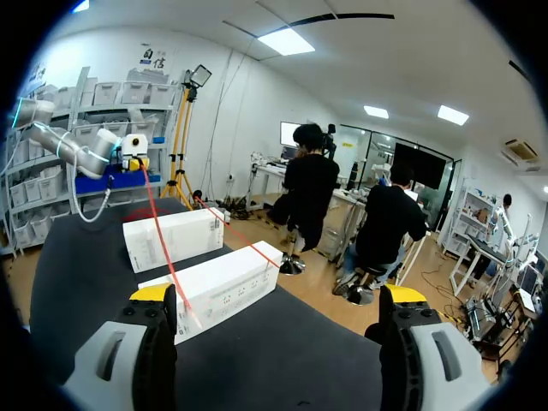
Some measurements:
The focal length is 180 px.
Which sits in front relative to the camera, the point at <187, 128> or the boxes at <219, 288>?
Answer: the boxes at <219, 288>
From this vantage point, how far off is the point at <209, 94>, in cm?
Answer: 211 cm
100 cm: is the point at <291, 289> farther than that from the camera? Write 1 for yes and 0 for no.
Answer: 1
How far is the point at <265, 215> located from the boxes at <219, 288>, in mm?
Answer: 2561 mm
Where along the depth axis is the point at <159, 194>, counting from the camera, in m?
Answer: 2.03 m
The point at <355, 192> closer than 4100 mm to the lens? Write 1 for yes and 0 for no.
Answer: 1
